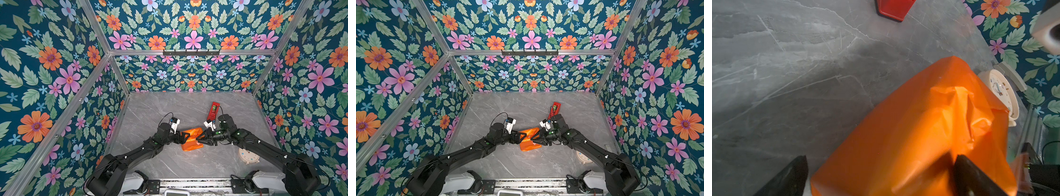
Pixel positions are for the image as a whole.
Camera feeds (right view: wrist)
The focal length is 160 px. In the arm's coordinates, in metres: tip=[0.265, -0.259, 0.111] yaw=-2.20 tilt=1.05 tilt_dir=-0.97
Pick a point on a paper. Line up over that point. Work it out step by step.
Paper: at (909, 127)
Where the gripper would land: (880, 166)
Error right in the image ≈ 0.009 m
Error up in the image ≈ 0.019 m
Image right, in the arm's axes = (cos(yaw), sin(yaw)) = (cos(-2.20), sin(-2.20)) = (-0.589, -0.808)
Image up, in the arm's axes = (-sin(yaw), cos(yaw)) = (0.808, -0.589)
Move = error right * image right + error up * image up = 0.009 * (-0.589, -0.808) + 0.019 * (0.808, -0.589) = (0.010, -0.018) m
Target = tip + move = (0.265, -0.259) + (0.010, -0.018) = (0.275, -0.277) m
Distance to move = sqrt(0.010^2 + (-0.018)^2) = 0.021 m
Lined up already (within 0.02 m)? 0.021 >= 0.02, so no
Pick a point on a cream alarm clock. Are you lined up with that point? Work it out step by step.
Cream alarm clock: at (1000, 90)
Where the gripper would land: (880, 166)
Error right in the image ≈ 0.403 m
Error up in the image ≈ 0.157 m
Image right, in the arm's axes = (cos(yaw), sin(yaw)) = (cos(-2.20), sin(-2.20)) = (-0.589, -0.808)
Image up, in the arm's axes = (-sin(yaw), cos(yaw)) = (0.808, -0.589)
Move = error right * image right + error up * image up = 0.403 * (-0.589, -0.808) + 0.157 * (0.808, -0.589) = (-0.111, -0.418) m
Target = tip + move = (0.265, -0.259) + (-0.111, -0.418) = (0.154, -0.677) m
Distance to move = sqrt((-0.111)^2 + (-0.418)^2) = 0.432 m
Lined up (within 0.02 m)? 0.432 >= 0.02, so no
